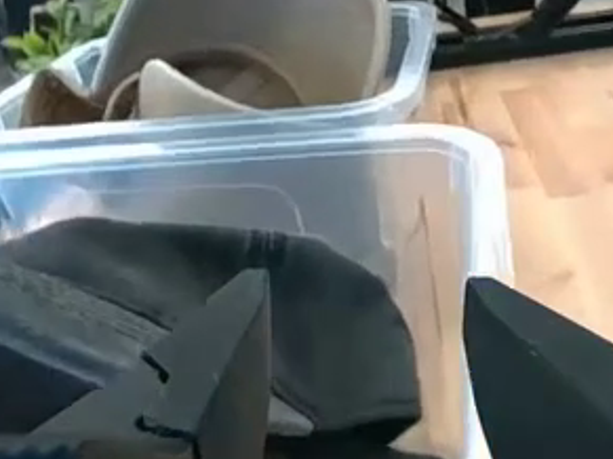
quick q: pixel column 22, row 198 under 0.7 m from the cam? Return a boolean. true
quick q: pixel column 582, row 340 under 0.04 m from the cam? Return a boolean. false
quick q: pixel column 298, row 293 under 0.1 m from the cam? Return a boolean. false
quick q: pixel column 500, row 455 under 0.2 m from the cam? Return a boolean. true
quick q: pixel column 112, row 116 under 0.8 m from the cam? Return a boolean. true
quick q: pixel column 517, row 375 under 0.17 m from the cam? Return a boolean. true
